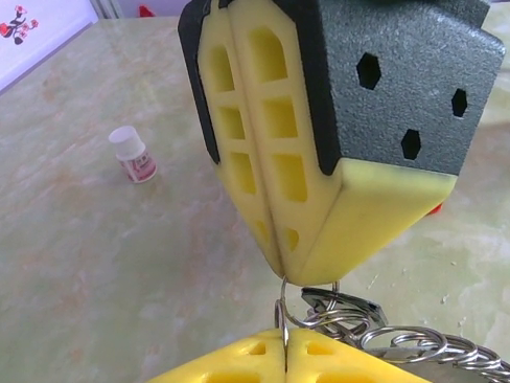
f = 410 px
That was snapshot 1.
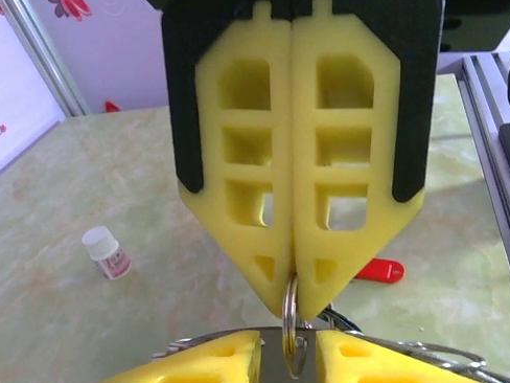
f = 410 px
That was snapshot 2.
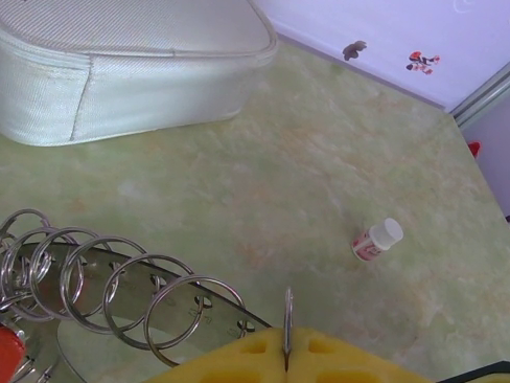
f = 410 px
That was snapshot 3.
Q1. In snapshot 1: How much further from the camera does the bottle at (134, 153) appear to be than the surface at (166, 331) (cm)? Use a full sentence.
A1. The extra depth of the bottle at (134, 153) over the surface at (166, 331) is 10.2 centimeters.

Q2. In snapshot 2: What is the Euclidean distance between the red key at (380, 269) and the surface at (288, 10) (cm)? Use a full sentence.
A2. As the crow flies, the red key at (380, 269) to the surface at (288, 10) is 29.8 centimeters.

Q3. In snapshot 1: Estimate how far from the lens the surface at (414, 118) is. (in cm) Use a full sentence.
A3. The camera is separated from the surface at (414, 118) by 7.5 centimeters.

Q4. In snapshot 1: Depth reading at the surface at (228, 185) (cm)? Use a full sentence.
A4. From where the picture was taken, the surface at (228, 185) is about 10.5 centimeters away.

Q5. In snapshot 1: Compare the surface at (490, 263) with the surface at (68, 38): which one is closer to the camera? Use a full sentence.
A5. Out of the surface at (490, 263) and the surface at (68, 38), closest to the camera is the surface at (490, 263).

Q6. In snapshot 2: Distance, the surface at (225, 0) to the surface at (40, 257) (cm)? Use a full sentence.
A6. The segment joining the surface at (225, 0) and the surface at (40, 257) has a length of 48.4 centimeters.

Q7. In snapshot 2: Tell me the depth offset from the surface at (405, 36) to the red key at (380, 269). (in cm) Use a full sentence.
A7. The red key at (380, 269) is farther from the camera than the surface at (405, 36) by 26.8 centimeters.

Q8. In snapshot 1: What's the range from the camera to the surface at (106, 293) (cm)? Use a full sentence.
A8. The estimated depth of the surface at (106, 293) from the camera is 32.6 centimeters.

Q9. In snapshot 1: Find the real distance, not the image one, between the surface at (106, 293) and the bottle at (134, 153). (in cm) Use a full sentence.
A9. As the crow flies, the surface at (106, 293) to the bottle at (134, 153) is 13.3 centimeters.

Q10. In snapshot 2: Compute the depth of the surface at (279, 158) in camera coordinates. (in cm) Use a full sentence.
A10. The camera sees the surface at (279, 158) at a depth of 8.1 centimeters.

